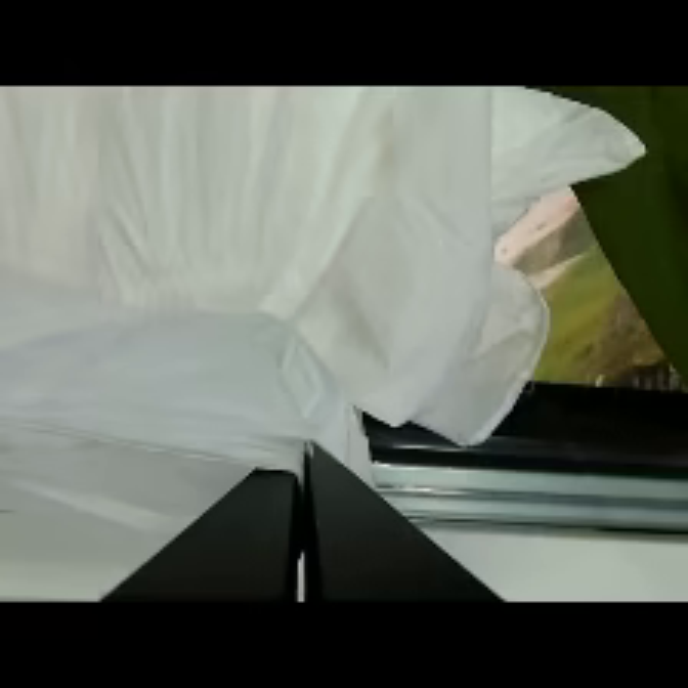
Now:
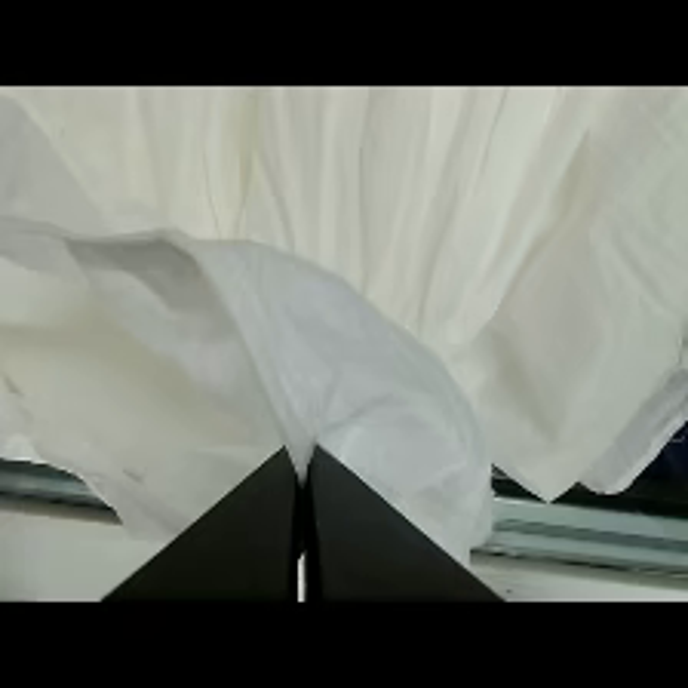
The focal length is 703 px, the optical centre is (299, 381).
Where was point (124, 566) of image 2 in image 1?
[29, 563]
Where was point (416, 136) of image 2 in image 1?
[243, 129]
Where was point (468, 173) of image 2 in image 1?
[290, 157]
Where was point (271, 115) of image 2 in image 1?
[122, 120]
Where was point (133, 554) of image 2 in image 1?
[37, 549]
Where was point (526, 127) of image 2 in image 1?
[333, 117]
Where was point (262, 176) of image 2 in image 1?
[119, 172]
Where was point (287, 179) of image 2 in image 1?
[140, 173]
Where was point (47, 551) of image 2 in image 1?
out of view
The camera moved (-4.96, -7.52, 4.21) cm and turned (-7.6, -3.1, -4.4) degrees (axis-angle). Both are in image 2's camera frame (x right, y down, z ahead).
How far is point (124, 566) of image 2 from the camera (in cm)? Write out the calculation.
Match in image 1: (29, 563)
Lens distortion: small
Corrected for the turn = (29, 563) rotated by (7.6, 3.1, 4.4) degrees = (68, 445)
Parallax in y = 445 - 566 = -121 px
Pixels from centre = 445 - 381 = 64 px
Depth = (focal length * move down - pixels from centre * move ahead) / parallax = (703 * (-7.52) - 64 * 4.21) / (-121) = (-5286.56 - 269.44) / (-121) = -5556 / (-121) = 45.9 cm
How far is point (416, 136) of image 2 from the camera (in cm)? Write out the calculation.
Match in image 1: (243, 129)
Lens distortion: small
Corrected for the turn = (243, 129) rotated by (7.6, 3.1, 4.4) degrees = (303, 16)
Parallax in y = 16 - 136 = -120 px
Pixels from centre = 16 - 381 = -365 px
Depth = (focal length * move down - pixels from centre * move ahead) / parallax = (703 * (-7.52) - (-365) * 4.21) / (-120) = (-5286.56 - (-1536.65)) / (-120) = -3749.91 / (-120) = 31.2 cm
